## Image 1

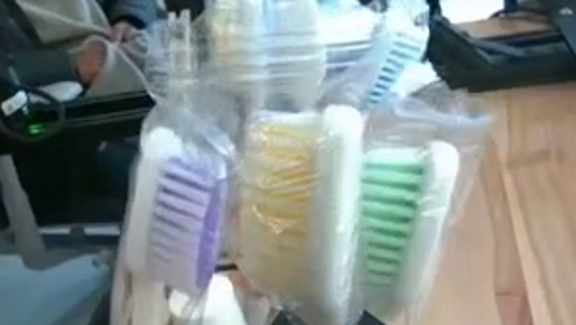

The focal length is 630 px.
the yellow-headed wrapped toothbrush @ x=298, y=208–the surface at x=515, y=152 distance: 37.5 centimeters.
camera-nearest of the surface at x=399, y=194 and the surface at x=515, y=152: The surface at x=399, y=194.
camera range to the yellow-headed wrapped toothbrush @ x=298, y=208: 9.5 centimeters.
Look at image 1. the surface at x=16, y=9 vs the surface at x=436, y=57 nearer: The surface at x=436, y=57.
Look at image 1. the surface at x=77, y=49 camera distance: 129.0 centimeters.
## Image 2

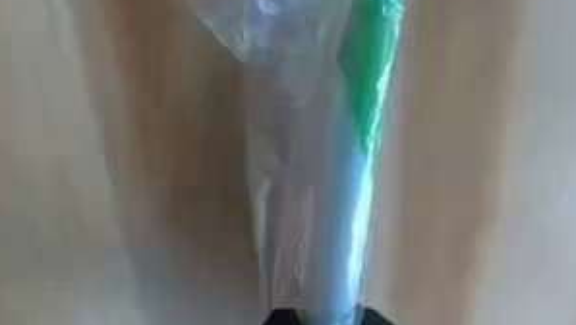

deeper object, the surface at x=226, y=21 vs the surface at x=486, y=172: The surface at x=486, y=172.
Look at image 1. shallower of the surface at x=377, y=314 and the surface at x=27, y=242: The surface at x=377, y=314.
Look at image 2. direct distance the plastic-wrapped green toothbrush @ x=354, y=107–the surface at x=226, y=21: 2.2 centimeters.
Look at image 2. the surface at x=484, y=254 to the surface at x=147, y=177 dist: 6.7 centimeters.
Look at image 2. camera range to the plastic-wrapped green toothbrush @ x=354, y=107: 9.2 centimeters.
